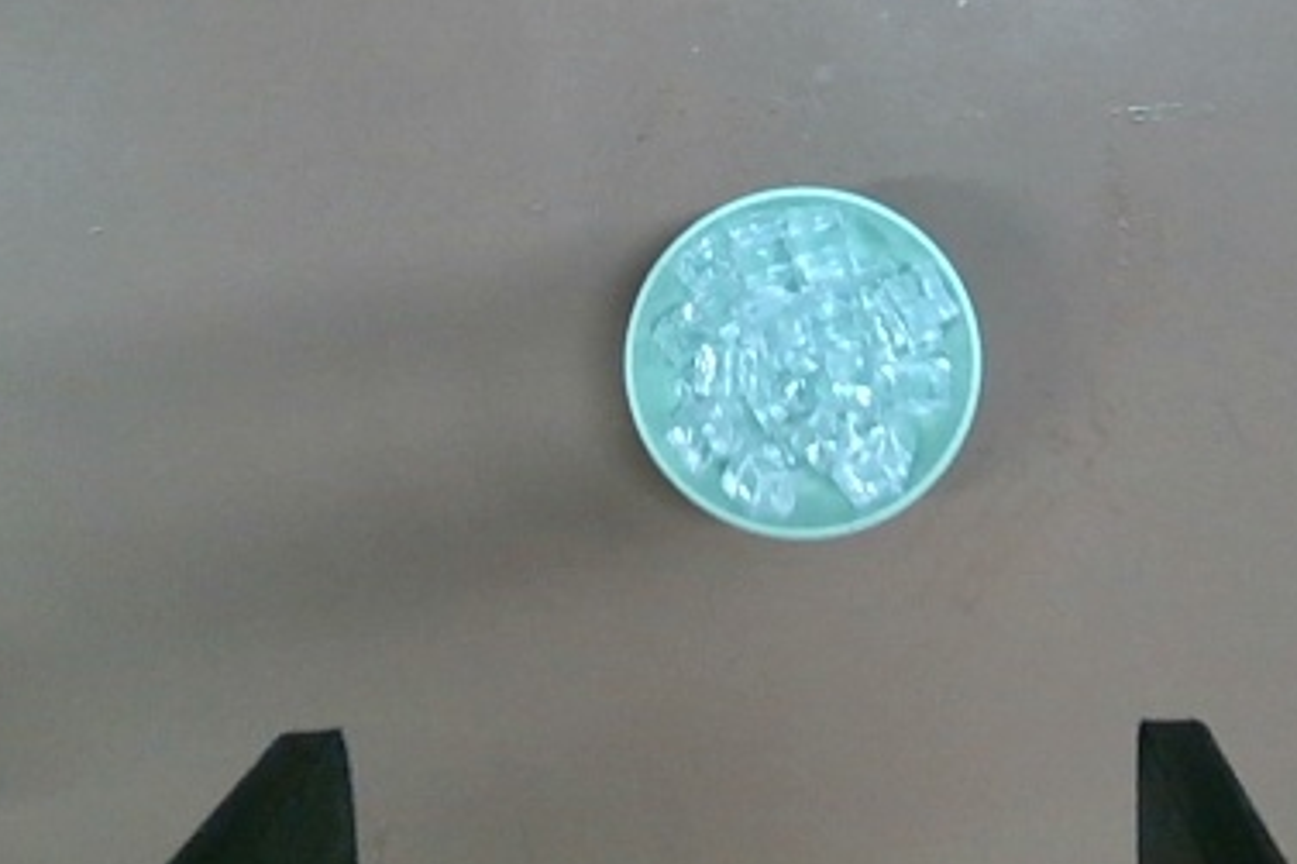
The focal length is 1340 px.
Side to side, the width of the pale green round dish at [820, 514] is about 13.6 centimeters.
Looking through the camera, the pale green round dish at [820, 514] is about 52.3 centimeters away.
